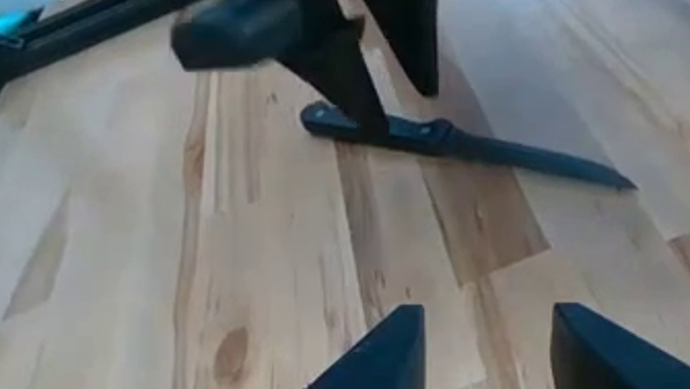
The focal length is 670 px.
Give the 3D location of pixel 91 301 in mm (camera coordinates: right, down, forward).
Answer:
(-137, 59, 388)

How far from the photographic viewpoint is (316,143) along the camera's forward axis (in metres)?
0.415

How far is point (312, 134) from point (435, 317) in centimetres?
17.7

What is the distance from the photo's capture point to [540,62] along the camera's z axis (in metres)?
0.385

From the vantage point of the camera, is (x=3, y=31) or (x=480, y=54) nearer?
(x=480, y=54)

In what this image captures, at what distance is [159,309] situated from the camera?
0.360 metres

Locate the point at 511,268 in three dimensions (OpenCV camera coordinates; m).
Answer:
(0.073, 0.032, 0.286)

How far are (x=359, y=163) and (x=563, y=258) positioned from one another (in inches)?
5.58

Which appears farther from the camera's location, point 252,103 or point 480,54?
point 252,103

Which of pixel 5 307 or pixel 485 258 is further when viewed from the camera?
pixel 5 307

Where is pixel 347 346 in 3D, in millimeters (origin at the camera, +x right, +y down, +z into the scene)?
(2, 66, 292)

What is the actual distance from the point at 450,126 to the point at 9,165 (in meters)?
0.368

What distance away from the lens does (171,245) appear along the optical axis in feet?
1.303

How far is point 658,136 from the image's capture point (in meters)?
0.305

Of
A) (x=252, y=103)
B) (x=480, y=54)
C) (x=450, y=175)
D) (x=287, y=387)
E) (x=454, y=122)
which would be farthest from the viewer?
(x=252, y=103)

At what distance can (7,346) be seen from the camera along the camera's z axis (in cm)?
38.8

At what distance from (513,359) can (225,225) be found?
0.644ft

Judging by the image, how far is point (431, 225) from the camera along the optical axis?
1.065 feet

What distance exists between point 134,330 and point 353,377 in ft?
0.992

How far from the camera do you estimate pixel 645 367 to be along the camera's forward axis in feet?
0.246

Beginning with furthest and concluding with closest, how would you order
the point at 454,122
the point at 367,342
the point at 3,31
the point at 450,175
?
the point at 3,31 > the point at 454,122 > the point at 450,175 > the point at 367,342

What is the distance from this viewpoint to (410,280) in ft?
0.996

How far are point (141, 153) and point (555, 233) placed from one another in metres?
0.312
